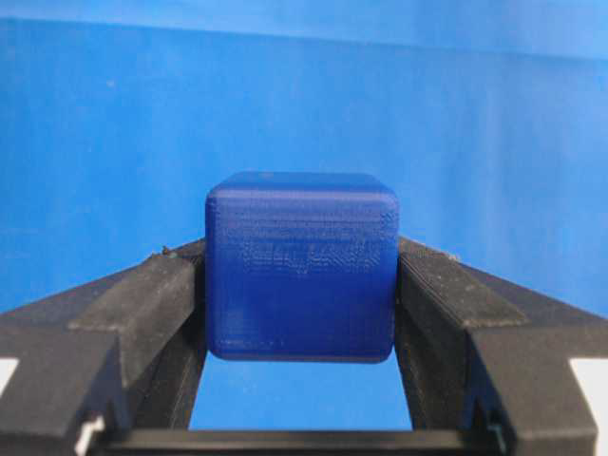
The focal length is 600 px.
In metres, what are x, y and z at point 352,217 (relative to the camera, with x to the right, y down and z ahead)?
(0.013, -0.002, 0.130)

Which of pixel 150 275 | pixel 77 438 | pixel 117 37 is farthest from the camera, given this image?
pixel 117 37

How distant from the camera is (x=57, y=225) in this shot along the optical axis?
0.38m

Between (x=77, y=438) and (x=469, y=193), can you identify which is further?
(x=469, y=193)

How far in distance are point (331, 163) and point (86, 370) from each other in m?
0.31

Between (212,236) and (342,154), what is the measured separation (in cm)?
26.6

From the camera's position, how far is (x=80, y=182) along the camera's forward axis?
0.38 metres

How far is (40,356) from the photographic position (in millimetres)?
91

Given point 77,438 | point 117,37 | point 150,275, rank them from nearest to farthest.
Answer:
point 77,438, point 150,275, point 117,37

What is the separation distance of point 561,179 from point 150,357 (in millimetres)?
350

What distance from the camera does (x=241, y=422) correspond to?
39.3cm

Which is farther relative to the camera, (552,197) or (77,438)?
(552,197)

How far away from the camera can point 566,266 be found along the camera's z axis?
396 millimetres

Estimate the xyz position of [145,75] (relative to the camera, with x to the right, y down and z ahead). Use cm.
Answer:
(-9.4, -9.5, 38.5)

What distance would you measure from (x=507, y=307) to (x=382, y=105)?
0.30 m

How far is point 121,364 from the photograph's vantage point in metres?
0.10

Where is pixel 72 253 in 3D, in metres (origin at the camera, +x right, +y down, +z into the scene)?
(-0.141, 0.018, 0.385)

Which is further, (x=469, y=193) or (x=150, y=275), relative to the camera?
(x=469, y=193)

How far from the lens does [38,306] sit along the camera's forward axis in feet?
0.34

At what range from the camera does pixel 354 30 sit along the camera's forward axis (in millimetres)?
388

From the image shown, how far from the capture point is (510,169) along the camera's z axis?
1.289 ft

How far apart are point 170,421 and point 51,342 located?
1.71 inches

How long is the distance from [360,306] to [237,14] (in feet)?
0.98
